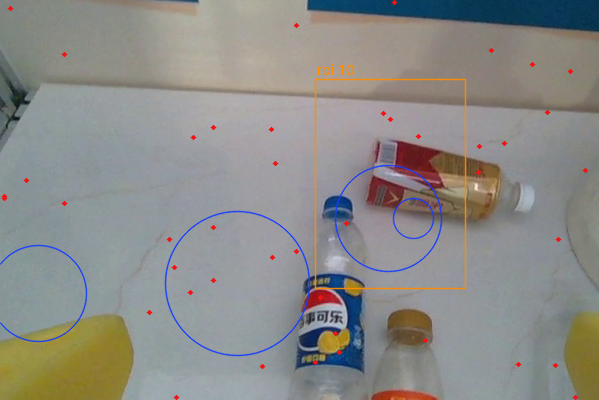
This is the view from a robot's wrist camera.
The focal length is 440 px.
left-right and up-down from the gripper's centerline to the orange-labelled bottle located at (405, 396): right by 4 cm / down by 22 cm
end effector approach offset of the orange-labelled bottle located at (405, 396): 15 cm
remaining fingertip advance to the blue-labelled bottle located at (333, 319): 20 cm
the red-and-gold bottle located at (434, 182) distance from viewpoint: 45 cm
